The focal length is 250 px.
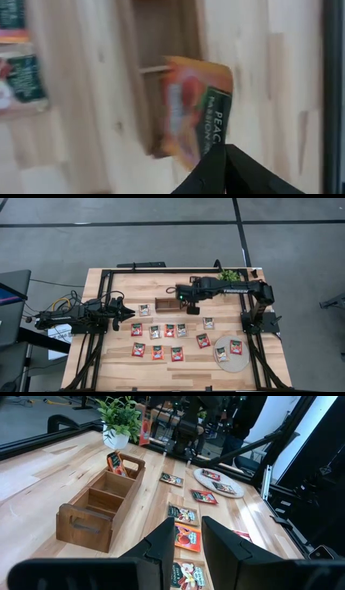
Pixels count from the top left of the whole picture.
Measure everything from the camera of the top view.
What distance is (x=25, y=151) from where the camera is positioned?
0.261m

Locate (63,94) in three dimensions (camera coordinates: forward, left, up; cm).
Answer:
(26.6, 11.0, 0.2)

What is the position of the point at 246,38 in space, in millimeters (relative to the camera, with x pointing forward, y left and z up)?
(313, -95, 76)

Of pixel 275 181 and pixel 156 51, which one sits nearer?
pixel 275 181

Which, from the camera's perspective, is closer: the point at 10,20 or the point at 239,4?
the point at 10,20

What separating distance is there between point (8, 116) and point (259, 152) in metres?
0.297

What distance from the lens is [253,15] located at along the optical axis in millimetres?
313

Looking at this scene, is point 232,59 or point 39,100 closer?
point 39,100

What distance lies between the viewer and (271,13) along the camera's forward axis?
31.9 cm

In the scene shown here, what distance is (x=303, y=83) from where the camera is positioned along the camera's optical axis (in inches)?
13.50

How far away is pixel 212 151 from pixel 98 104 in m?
0.204

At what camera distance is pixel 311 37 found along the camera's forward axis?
33.9cm

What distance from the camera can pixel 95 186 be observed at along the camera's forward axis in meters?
0.282

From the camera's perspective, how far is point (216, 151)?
95mm

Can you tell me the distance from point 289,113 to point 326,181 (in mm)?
143

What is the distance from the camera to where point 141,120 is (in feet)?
0.800

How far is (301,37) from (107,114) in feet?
0.921
